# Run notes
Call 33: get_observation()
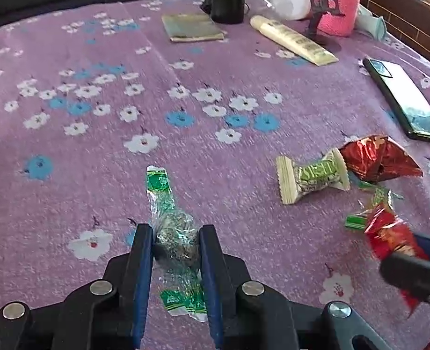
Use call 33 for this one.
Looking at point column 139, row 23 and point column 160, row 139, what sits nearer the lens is point column 160, row 139.
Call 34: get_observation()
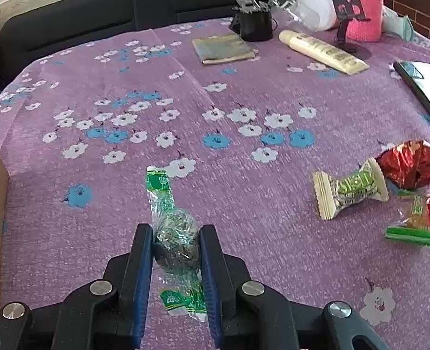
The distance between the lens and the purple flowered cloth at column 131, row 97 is 33.3 centimetres.
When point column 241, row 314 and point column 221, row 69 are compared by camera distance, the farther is point column 221, row 69.
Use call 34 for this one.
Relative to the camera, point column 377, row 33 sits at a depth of 40.4 centimetres.
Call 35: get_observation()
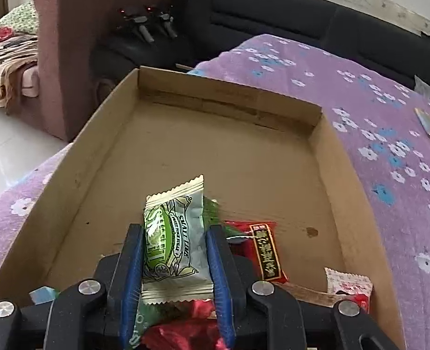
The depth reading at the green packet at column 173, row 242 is 10.9 centimetres.
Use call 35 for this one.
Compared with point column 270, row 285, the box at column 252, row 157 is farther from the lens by 17.5 centimetres.
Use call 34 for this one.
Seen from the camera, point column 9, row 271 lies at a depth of 16.2 centimetres.
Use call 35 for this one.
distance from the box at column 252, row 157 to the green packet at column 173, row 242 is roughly 16.3 centimetres
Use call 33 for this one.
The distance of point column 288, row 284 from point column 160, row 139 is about 14.6 centimetres.
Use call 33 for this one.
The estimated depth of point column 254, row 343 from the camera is 6.8 centimetres.
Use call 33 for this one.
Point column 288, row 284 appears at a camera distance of 15.4 centimetres.
